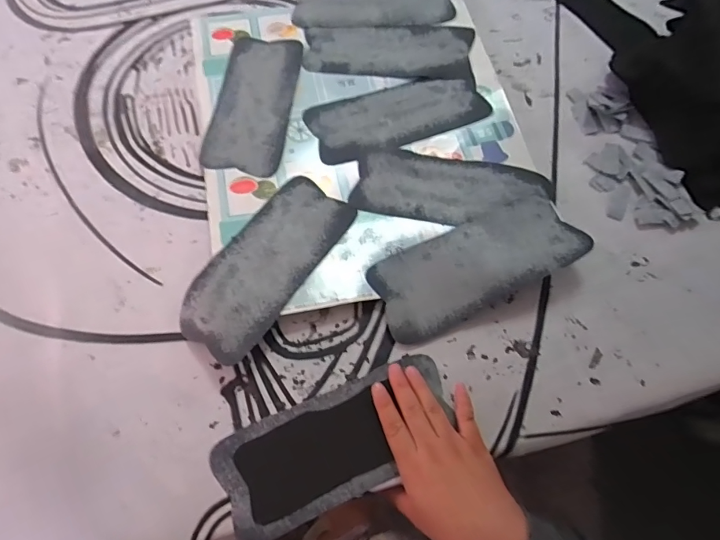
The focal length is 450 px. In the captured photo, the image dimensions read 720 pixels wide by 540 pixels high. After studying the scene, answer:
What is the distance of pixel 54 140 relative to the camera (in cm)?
57.0

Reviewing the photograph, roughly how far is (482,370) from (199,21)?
62.0 cm

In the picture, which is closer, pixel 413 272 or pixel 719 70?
pixel 413 272

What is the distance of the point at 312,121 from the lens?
593 mm

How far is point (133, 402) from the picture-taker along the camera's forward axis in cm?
44.4

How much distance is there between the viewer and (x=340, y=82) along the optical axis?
0.626 m

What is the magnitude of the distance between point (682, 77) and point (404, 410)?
596 mm

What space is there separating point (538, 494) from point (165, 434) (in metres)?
0.467

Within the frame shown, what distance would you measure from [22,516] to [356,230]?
0.417 metres

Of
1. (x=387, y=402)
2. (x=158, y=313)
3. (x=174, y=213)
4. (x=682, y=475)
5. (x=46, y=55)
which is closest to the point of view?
(x=387, y=402)

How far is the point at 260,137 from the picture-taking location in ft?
1.889

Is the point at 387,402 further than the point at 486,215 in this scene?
No

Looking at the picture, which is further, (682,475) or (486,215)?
(682,475)

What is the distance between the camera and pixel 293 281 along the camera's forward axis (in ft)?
1.581

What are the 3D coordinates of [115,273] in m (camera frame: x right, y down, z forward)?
(-0.269, 0.004, 0.499)

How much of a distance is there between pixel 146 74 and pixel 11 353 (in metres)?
0.393

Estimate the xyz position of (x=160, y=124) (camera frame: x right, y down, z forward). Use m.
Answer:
(-0.258, -0.188, 0.590)

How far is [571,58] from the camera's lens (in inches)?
25.98

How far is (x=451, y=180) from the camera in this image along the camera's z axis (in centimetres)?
56.2

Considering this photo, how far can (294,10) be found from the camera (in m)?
0.679

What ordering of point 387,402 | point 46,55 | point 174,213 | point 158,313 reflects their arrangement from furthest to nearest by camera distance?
1. point 46,55
2. point 174,213
3. point 158,313
4. point 387,402

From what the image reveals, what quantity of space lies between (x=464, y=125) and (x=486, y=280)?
23.2 cm

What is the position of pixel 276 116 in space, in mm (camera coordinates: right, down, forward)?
(-108, -200, 594)
